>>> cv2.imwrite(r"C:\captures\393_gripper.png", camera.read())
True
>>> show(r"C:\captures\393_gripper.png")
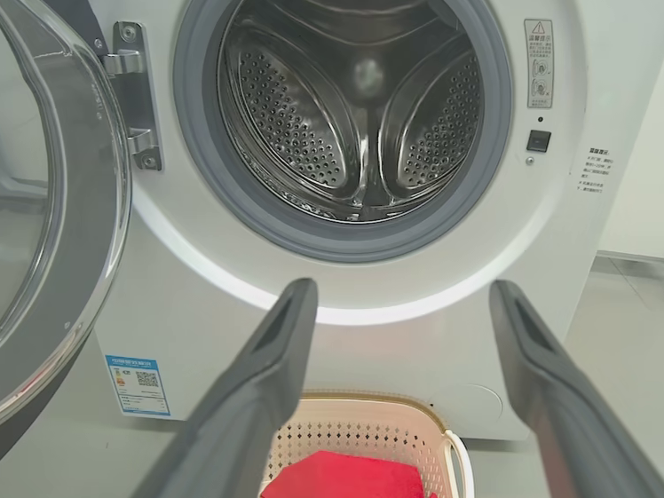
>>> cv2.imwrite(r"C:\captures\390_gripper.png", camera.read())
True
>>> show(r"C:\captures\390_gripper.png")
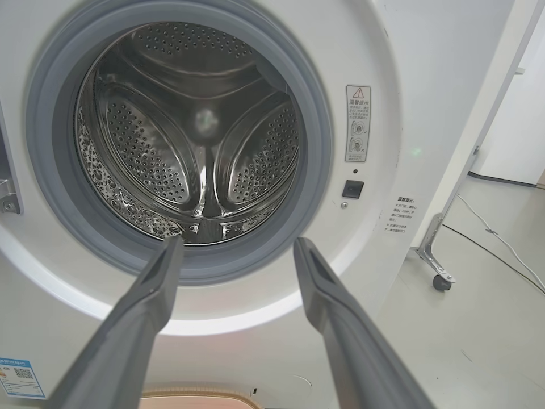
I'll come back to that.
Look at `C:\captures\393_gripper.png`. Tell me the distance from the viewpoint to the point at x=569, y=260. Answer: approx. 43.9cm
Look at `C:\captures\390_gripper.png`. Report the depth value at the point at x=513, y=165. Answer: approx. 267.0cm
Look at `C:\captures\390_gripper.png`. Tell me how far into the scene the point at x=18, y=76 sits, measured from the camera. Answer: approx. 23.0cm
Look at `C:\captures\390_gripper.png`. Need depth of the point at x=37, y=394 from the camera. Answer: approx. 38.0cm
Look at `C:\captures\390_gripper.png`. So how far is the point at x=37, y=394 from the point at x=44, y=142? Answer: approx. 41.6cm
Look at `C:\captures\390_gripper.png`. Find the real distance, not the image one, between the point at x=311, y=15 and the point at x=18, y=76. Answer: approx. 26.9cm
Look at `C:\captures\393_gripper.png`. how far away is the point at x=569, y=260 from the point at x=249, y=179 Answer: approx. 36.0cm
